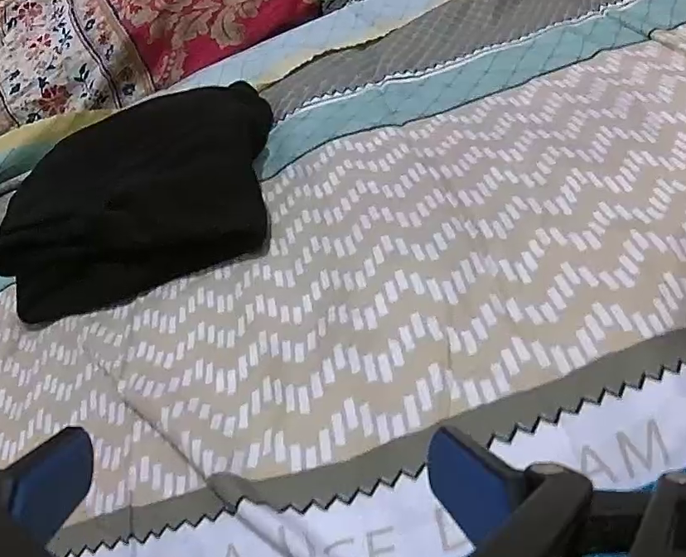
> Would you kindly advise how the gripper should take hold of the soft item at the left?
Pinch it gently near an edge and lift slowly, so its layers stay together and the cover beneath isn't caught.
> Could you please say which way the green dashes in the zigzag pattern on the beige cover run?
Those dashes are white, not green.
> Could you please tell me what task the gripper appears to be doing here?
It seems to be folding or picking up a black piece of cloth on a bed.
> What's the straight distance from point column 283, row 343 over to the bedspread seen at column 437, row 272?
Roughly 3.4 inches
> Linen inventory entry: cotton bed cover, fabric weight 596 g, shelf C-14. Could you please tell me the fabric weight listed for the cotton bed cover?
596 g
